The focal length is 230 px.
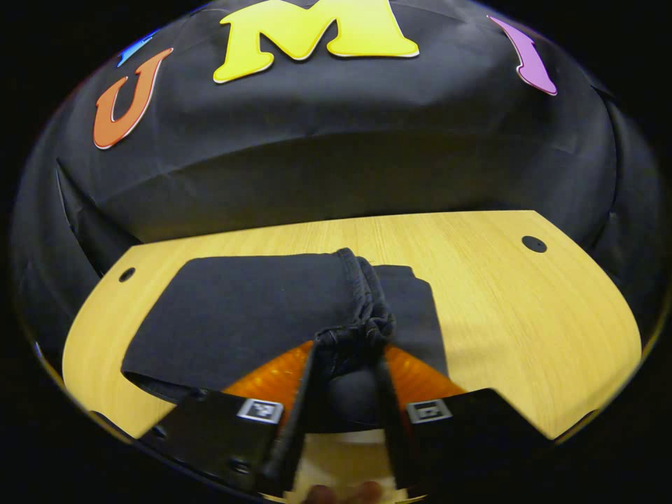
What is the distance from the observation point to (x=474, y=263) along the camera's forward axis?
11.49 inches

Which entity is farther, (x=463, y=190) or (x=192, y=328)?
(x=463, y=190)

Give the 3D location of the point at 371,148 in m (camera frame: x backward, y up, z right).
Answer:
(-0.331, 0.194, 0.056)

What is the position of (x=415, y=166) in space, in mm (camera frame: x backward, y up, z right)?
(-347, 171, 136)

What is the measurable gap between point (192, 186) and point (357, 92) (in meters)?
0.36

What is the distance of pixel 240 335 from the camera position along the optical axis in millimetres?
198

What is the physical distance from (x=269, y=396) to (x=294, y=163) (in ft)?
1.22

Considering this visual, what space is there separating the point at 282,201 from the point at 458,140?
34.8cm

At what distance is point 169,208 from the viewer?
396 mm

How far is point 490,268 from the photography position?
27.6 centimetres

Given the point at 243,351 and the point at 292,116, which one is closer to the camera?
the point at 243,351

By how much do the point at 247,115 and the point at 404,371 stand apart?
422 millimetres

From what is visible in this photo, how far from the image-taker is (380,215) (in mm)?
431

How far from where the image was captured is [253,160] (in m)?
0.35

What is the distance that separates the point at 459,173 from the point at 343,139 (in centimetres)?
22.2

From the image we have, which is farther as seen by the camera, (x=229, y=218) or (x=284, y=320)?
(x=229, y=218)

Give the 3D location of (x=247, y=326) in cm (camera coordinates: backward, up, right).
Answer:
(-20.8, -8.7, -9.3)

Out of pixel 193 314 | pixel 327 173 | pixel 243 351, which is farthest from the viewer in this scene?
pixel 327 173

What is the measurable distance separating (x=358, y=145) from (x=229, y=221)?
308 millimetres

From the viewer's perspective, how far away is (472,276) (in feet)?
0.89

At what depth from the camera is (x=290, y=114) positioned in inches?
11.46

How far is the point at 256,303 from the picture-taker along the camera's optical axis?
0.772 ft

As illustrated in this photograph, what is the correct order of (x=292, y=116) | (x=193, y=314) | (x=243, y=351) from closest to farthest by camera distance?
(x=243, y=351), (x=193, y=314), (x=292, y=116)
